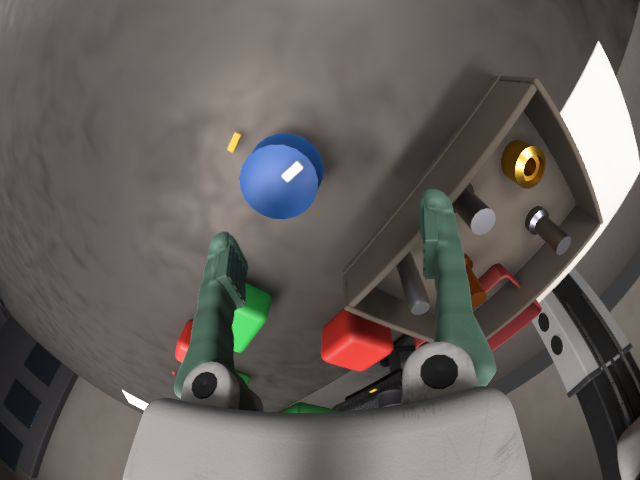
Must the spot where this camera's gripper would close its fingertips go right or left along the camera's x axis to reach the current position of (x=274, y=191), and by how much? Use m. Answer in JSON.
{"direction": "left", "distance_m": 0.032}

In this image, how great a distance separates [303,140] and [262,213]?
0.058m

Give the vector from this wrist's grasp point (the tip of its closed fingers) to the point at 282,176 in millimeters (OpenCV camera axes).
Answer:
(-26, -34, 11)

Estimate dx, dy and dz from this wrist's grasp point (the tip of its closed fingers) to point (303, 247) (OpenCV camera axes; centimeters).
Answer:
(-1.8, 1.1, 8.9)

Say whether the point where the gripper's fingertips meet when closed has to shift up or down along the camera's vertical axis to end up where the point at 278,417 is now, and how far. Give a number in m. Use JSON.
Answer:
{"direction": "down", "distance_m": 0.039}

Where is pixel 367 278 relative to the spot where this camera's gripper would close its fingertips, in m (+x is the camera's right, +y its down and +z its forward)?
(0.032, 0.033, 0.048)

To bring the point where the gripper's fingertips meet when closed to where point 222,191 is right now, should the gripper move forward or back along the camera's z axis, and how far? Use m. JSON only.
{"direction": "forward", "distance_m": 0.061}

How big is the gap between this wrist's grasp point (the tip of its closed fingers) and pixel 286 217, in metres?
0.043

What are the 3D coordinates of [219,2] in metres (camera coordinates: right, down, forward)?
(-0.072, -0.171, 0.111)

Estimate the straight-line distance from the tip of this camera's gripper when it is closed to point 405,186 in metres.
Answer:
0.092

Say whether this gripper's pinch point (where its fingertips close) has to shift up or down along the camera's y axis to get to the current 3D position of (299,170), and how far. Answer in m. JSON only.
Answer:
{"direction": "up", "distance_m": 0.037}

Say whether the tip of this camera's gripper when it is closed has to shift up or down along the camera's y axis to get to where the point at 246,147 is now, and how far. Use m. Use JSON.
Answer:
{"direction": "up", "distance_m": 0.066}

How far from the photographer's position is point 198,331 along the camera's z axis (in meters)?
0.082

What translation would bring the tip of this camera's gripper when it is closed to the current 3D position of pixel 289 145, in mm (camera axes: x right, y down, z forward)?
(-22, -53, 9)

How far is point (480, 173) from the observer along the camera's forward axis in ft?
0.546

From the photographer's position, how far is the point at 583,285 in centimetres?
42.1

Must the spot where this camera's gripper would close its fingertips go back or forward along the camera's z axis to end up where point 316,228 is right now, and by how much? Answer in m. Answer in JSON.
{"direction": "forward", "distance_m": 0.078}

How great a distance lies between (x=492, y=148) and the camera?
0.117 metres

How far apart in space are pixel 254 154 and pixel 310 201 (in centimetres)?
4.7

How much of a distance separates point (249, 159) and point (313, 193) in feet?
0.152
